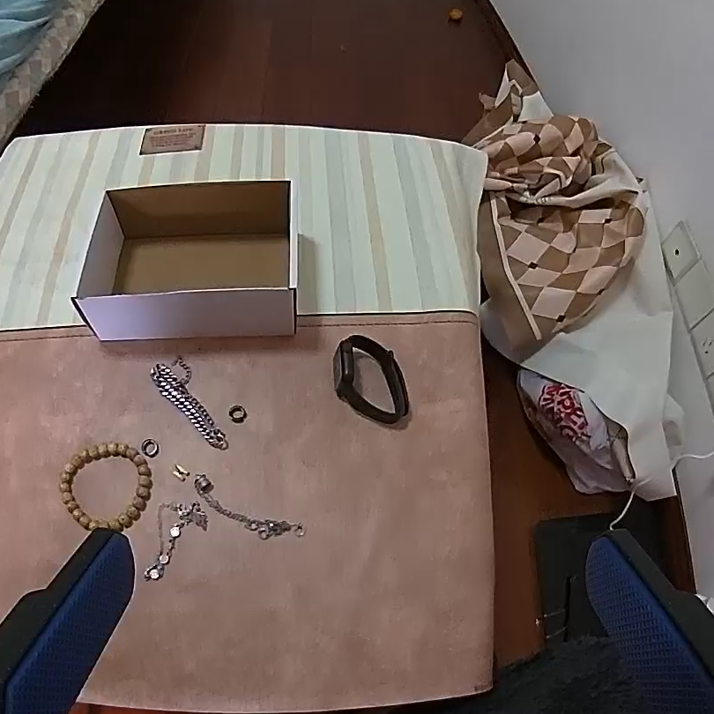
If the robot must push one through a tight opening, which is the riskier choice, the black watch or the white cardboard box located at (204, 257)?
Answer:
the white cardboard box
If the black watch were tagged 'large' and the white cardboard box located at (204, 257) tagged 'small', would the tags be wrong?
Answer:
yes
